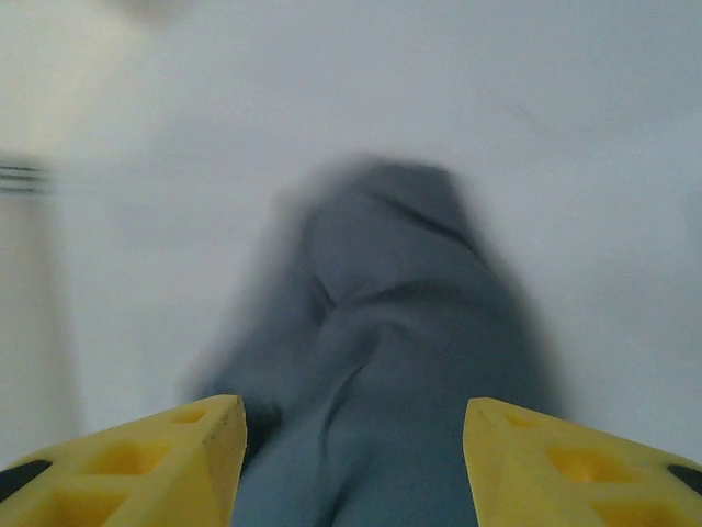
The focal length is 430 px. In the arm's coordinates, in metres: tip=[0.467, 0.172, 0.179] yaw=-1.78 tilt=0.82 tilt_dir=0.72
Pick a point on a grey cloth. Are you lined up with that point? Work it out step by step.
Grey cloth: at (388, 324)
Going straight down, the gripper lands at: (552, 332)
Offset right in the picture ≈ -0.076 m
Offset up in the picture ≈ -0.002 m
Picture right, in the arm's axes = (cos(yaw), sin(yaw)) = (cos(-1.78), sin(-1.78)) = (-0.208, -0.978)
Picture up, in the arm's axes = (-sin(yaw), cos(yaw)) = (0.978, -0.208)
Move = offset right · picture right + offset up · picture up = -0.076 · (-0.208, -0.978) + (-0.002) · (0.978, -0.208) = (0.014, 0.075) m
Target = tip + move = (0.467, 0.172) + (0.014, 0.075) = (0.481, 0.247) m
Length of the move = √(0.014² + 0.075²) = 0.076 m
Lined up (within 0.02 m)? 0.076 ≥ 0.02, so no
